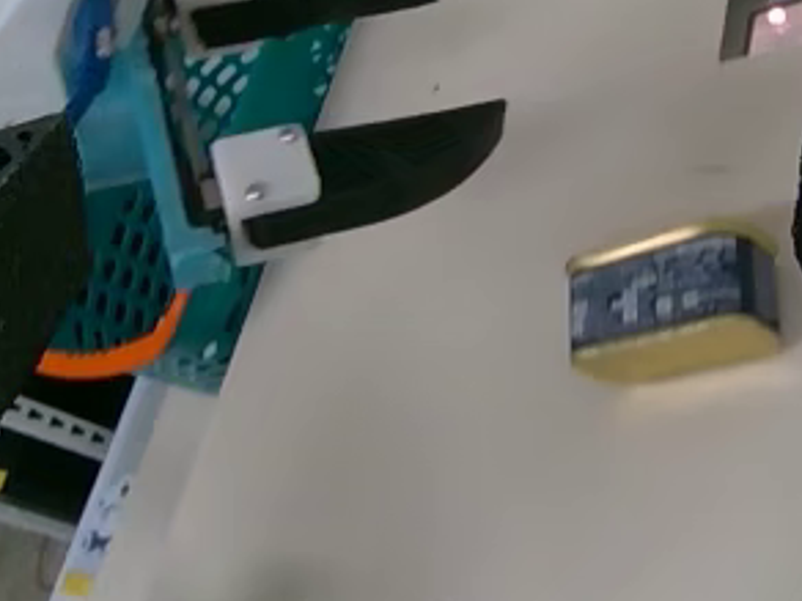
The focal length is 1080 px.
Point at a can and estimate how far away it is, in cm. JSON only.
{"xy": [674, 300], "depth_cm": 47.8}
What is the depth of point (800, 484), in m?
0.456
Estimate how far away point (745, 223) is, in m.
0.488
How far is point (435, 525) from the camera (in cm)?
57.2
